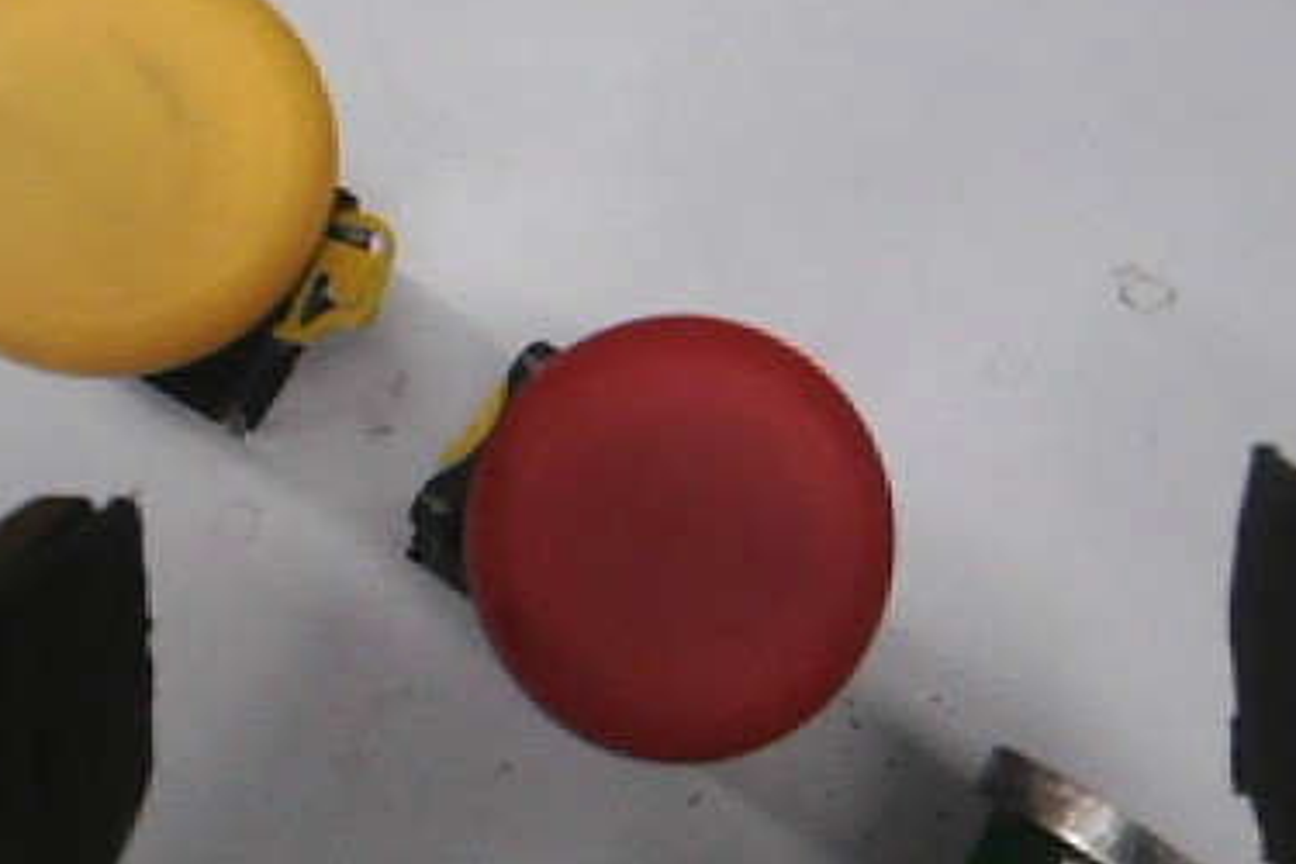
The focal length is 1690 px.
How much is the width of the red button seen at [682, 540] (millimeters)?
Close to 39 mm.
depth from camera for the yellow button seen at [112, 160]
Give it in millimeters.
Approximately 148 mm.
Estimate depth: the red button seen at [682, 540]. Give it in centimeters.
Roughly 14.9 cm.
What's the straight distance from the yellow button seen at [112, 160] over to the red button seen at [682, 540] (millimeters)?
About 60 mm, straight-line.
